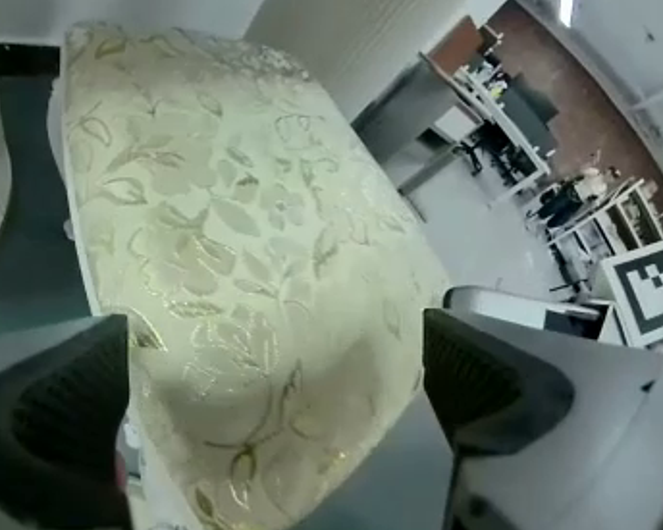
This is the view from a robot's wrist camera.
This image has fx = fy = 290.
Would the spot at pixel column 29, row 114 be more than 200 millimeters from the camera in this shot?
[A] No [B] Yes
[B] Yes
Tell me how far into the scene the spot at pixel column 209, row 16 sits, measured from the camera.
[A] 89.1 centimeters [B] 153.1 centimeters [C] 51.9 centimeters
[C] 51.9 centimeters
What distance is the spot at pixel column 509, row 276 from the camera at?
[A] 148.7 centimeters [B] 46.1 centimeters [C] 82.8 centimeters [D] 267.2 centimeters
[D] 267.2 centimeters
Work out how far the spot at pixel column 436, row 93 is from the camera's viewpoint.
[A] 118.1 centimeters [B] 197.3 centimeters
[A] 118.1 centimeters
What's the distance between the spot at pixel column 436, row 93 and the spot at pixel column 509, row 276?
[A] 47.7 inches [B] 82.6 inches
[B] 82.6 inches
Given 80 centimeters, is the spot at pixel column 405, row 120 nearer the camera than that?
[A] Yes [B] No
[B] No
